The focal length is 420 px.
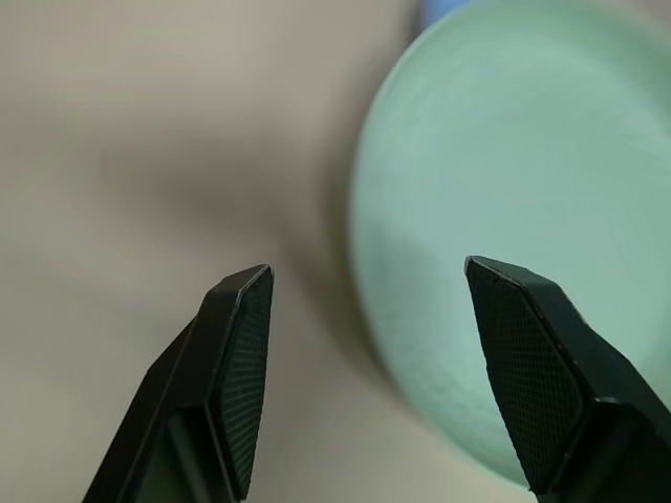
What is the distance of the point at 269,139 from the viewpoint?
0.152 m

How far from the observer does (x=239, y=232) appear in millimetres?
146

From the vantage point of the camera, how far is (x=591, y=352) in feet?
0.206

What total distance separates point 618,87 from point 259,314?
206 millimetres

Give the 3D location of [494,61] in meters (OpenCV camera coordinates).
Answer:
(0.068, -0.079, 0.170)

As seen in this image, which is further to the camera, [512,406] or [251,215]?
[251,215]

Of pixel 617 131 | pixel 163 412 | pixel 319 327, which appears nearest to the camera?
pixel 163 412

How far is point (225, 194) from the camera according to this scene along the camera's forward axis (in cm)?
14.8

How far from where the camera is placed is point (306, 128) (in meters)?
0.156

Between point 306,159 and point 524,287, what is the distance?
0.326 feet

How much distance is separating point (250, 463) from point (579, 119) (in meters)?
0.198

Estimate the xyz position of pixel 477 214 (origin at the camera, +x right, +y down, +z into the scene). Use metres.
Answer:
(0.058, -0.014, 0.162)

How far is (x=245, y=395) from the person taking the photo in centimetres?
7.4

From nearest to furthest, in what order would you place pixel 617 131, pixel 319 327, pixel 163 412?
pixel 163 412 → pixel 319 327 → pixel 617 131

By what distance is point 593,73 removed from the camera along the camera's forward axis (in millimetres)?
189

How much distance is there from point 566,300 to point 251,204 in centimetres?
10.6

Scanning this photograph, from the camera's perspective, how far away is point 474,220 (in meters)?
0.161

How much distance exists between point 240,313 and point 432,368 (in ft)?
0.295

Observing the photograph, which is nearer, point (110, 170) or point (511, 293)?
point (511, 293)

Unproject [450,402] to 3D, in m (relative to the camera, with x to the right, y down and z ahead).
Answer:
(0.041, 0.052, 0.140)

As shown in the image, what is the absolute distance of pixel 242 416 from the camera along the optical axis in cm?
7.2

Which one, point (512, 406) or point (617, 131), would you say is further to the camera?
point (617, 131)

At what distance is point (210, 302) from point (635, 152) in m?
0.213
